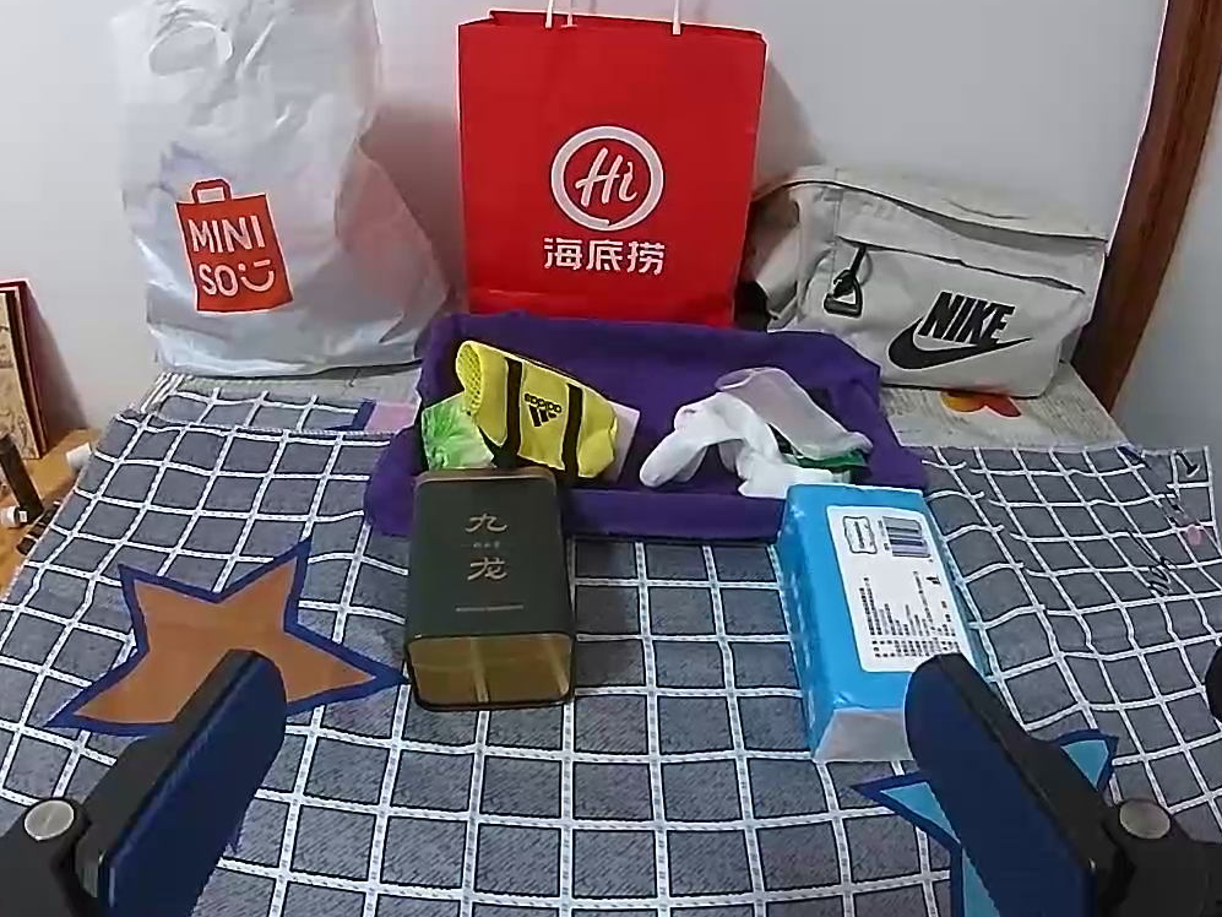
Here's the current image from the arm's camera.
(1) A puck slides from the blue tissue pack horizontally toward the right border of the image. Will it go over the image's central vertical line?
Solution: no
(2) If the yellow pouch drifted to the left in the image and the blue tissue pack didn't move, would the two get closer horizontally?
Solution: no
